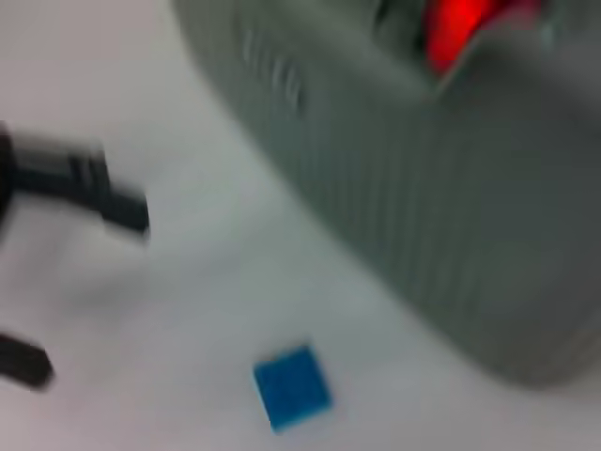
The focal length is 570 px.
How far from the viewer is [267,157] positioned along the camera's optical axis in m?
0.33

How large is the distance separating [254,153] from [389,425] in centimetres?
17.4

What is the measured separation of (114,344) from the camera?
0.984 ft

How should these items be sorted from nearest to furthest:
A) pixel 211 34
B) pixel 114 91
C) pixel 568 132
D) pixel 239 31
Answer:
pixel 568 132, pixel 239 31, pixel 211 34, pixel 114 91

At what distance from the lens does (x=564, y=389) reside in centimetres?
26.5

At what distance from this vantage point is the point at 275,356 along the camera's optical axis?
28.5cm

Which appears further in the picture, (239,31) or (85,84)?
(85,84)

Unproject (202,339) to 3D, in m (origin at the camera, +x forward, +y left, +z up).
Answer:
(0.297, 0.054, -0.058)

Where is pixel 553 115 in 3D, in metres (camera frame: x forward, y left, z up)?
(0.136, -0.059, 0.027)

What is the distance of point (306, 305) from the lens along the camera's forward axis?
0.986 ft

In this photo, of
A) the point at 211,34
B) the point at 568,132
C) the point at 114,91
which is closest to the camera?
the point at 568,132

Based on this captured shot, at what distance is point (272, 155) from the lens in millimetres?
321

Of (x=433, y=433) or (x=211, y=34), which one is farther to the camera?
(x=211, y=34)

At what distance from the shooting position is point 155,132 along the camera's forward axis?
0.36 meters

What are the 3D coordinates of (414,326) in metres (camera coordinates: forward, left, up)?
(0.289, -0.055, -0.050)

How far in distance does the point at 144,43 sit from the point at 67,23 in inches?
2.52

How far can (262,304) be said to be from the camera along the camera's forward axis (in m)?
0.30

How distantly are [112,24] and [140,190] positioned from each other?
5.61 inches

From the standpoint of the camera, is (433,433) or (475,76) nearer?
(475,76)

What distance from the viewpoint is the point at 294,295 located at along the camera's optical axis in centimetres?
30.4

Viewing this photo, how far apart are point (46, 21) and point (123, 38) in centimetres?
6.4

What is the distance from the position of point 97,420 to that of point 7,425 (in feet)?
0.15

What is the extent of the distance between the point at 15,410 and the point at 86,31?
259 millimetres
